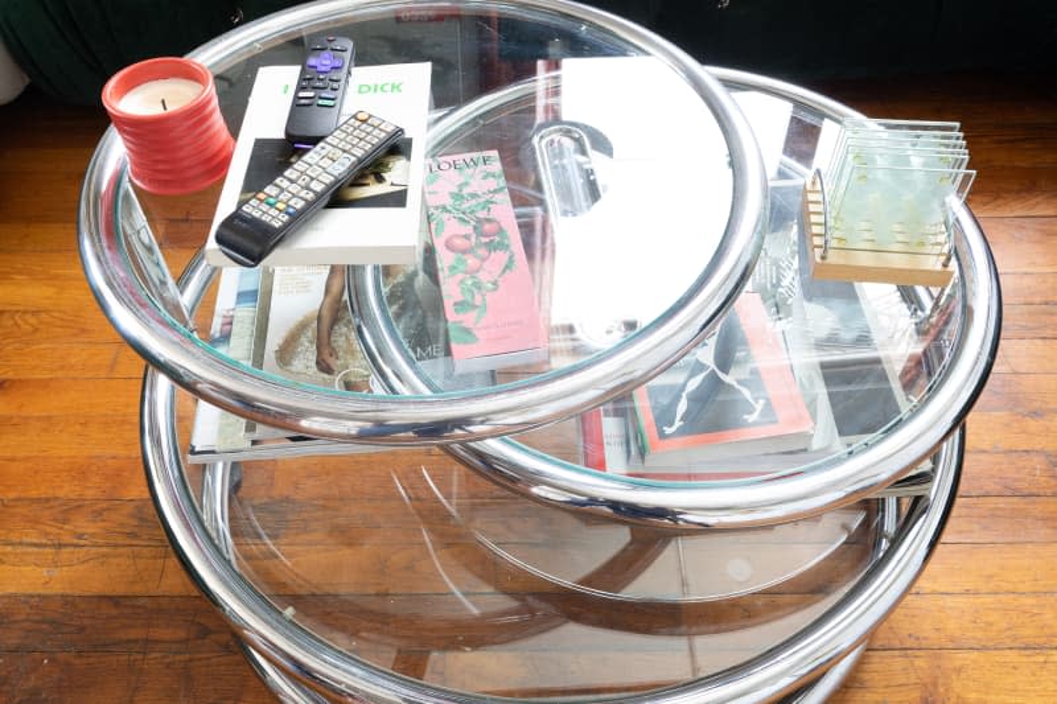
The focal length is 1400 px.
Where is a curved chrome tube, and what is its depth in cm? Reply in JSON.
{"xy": [736, 497], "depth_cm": 102.1}
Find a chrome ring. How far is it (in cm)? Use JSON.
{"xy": [393, 686], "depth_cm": 110.1}
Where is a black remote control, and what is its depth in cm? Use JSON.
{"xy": [304, 188], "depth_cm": 103.0}
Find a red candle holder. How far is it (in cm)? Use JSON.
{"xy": [169, 124], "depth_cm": 107.8}
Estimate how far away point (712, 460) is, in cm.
109.9
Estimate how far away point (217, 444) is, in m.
1.164
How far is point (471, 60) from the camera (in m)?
1.278
